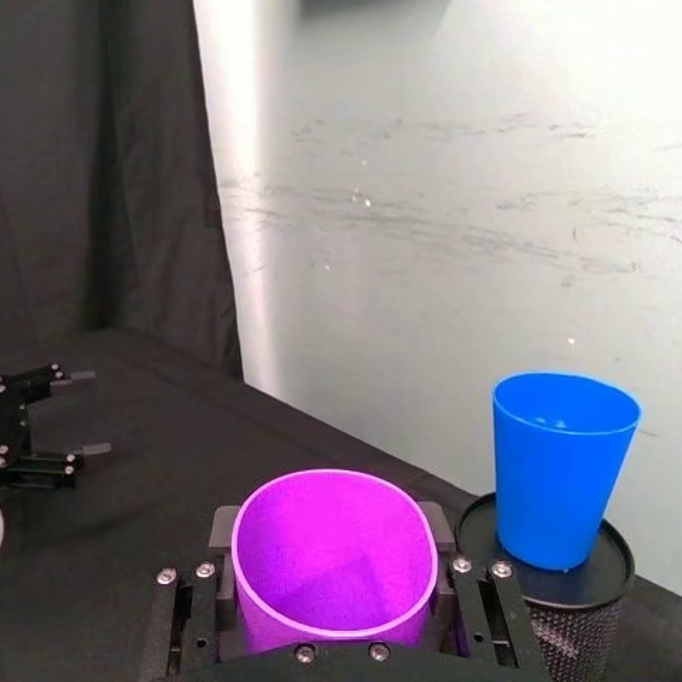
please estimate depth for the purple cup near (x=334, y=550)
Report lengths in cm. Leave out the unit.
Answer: 16.7
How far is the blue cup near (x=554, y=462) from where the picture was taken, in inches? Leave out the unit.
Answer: 9.5
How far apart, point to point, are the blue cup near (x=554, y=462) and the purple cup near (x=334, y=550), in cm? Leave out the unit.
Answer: 12.6
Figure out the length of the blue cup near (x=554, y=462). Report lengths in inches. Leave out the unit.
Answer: 3.7
